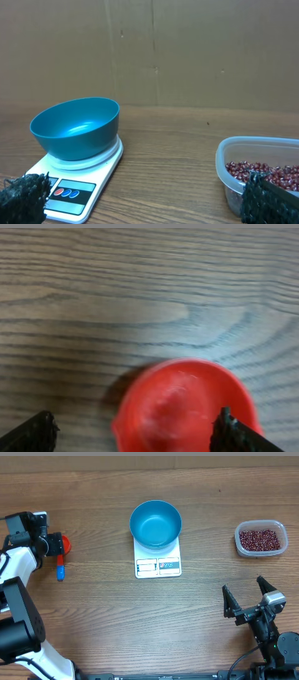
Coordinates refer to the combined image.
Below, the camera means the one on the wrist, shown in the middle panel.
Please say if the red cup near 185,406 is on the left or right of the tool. Looks like right.
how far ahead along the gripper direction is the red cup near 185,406 It's 3.4 cm.
